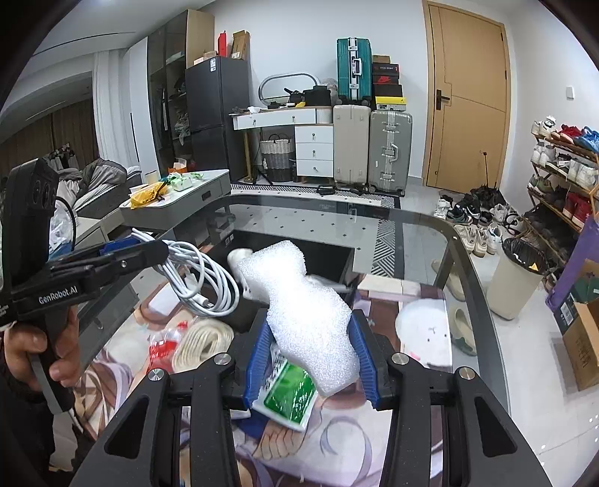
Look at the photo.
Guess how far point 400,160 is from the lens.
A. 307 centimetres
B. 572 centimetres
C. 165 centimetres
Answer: C
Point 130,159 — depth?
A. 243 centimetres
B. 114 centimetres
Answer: A
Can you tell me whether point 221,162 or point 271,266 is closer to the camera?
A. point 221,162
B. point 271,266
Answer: B
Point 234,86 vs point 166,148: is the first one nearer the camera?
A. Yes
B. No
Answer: A
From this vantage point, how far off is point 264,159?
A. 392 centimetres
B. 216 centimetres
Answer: B
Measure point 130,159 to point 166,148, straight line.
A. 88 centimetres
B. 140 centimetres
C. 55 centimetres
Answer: A
